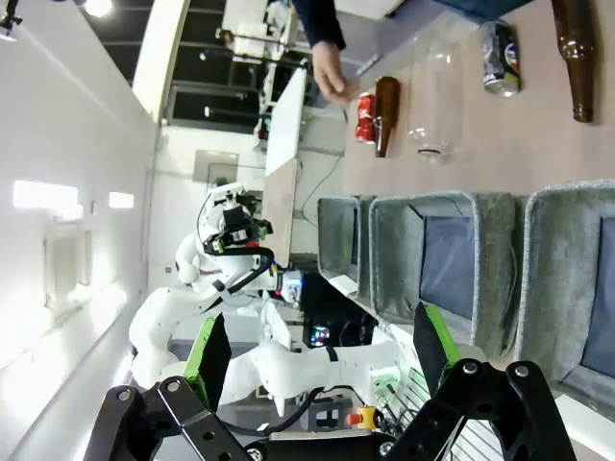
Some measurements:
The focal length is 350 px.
> How much further from the lens than the basket at column 538, row 279 is the red can at column 365, row 117?
Options: 0.6 m | 1.0 m
0.6 m
> distance from the basket at column 538, row 279 to the red can at column 365, row 117?
Options: 0.7 m | 1.4 m | 1.0 m
0.7 m
> Ranking the spot at column 277, row 373 and the spot at column 331, row 177 by distance from the camera, which comes out farther?
Options: the spot at column 277, row 373 | the spot at column 331, row 177
the spot at column 331, row 177
> Compared with the spot at column 167, row 155, is the spot at column 72, row 381 closer to the camera?
Options: No | Yes
Yes
> What is the true 3D distance from the spot at column 331, row 177 to the spot at column 290, row 132?
Options: 0.2 m | 0.8 m | 0.4 m
0.4 m
> Please tell me the depth of the spot at column 290, row 132 as seen from the camera.
Options: 19.1 m | 9.1 m | 4.3 m | 2.1 m
2.1 m
> Could you figure out which of the spot at column 45, row 339 and the spot at column 256, row 105 is farther away?
Options: the spot at column 45, row 339 | the spot at column 256, row 105
the spot at column 256, row 105
> Straight-line distance, the spot at column 256, row 105 to the spot at column 167, row 155?
Options: 2.9 m | 1.7 m
1.7 m
